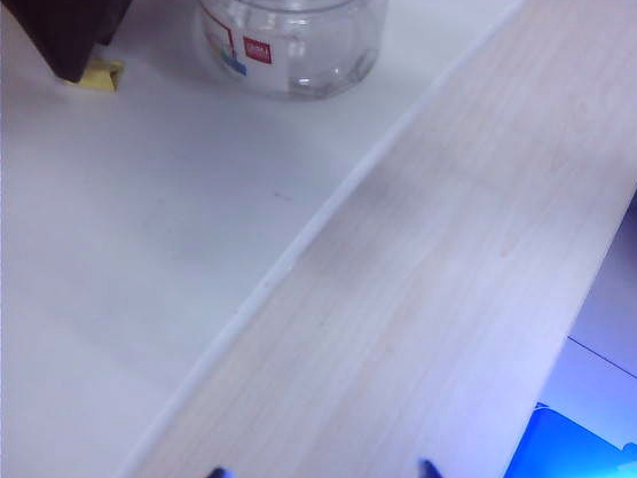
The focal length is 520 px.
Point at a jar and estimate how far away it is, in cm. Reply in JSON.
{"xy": [289, 45], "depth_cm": 25.5}
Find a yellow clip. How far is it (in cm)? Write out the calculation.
Position in the image: (103, 73)
Edge pixels: (94, 88), (99, 59)
Apparent size = sqrt((99 - 94)**2 + (88 - 59)**2) = 29 px
Actual size ~ 1.6 cm
Depth = focal length * actual size / apparent size = 520 * 1.6 / 29 = 28.7 cm
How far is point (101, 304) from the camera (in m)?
0.236
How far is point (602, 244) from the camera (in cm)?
34.5
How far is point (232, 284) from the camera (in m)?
0.246
